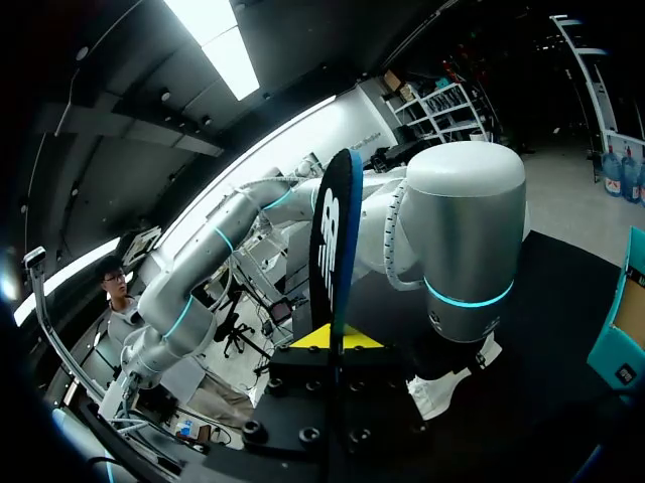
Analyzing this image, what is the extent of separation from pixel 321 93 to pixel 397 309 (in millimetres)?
4870

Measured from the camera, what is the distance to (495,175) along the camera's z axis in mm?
92

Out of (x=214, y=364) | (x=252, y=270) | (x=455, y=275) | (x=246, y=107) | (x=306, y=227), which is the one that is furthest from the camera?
(x=246, y=107)

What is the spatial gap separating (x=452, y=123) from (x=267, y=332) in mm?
4612

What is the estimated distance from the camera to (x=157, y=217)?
384.8cm

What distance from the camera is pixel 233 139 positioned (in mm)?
3796

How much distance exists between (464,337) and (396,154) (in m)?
3.638

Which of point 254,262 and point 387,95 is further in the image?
point 387,95

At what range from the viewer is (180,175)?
376.2 centimetres

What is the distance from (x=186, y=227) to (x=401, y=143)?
17.348 feet

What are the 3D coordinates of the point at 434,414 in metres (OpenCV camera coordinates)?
(0.209, 0.358, 0.313)

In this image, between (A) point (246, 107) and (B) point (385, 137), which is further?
(B) point (385, 137)

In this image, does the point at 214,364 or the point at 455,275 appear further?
the point at 214,364

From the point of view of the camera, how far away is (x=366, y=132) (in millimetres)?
4224

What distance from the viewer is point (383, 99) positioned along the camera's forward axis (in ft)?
13.049

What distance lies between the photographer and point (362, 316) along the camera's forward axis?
0.752 m

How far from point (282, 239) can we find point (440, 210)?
4.401 metres

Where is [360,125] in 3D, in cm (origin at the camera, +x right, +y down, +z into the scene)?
(50.6, -275.5, 417.4)

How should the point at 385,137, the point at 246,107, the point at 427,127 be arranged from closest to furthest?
the point at 246,107
the point at 427,127
the point at 385,137

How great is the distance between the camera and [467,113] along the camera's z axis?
2702 mm

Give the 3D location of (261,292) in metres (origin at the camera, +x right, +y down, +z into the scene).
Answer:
(-0.823, 0.483, 2.150)

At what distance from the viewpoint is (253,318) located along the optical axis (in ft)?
10.485

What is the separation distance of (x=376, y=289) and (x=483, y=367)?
1.773ft
